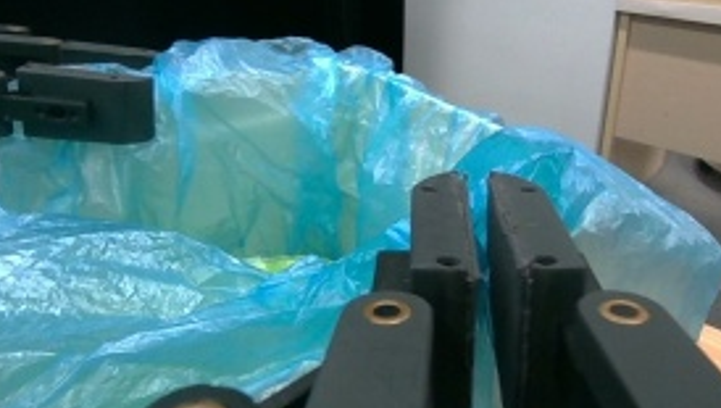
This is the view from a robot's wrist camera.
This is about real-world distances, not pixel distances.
Between the point at <651, 359> and the point at <564, 1>, how far is it? Use a full sentence. distance from the point at <564, 1> to the point at <651, 359> is roughly 161.7cm
Work out how far the point at <561, 30> is from the camera's viewpoint. Use a full sentence. Relative to the camera, the point at <561, 30> sits at a depth of 152.1cm.
distance camera the point at <506, 219>
Use a full sentence. The z-distance from the camera to the point at <506, 219> is 9.1cm.
Can you tell how far the point at <69, 164> is from the camera? Use a full sentence. The point at <69, 164> appears at a camera distance of 22.4cm.
